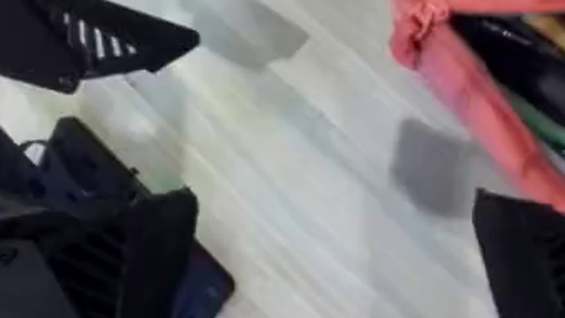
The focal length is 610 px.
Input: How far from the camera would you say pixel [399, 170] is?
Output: 379mm
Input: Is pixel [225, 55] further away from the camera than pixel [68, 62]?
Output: Yes
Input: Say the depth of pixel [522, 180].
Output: 268mm
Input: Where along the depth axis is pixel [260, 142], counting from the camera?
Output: 429mm
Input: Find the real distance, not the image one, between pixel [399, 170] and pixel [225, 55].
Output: 148mm
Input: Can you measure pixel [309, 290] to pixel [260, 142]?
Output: 111mm
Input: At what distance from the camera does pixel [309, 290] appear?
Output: 433mm
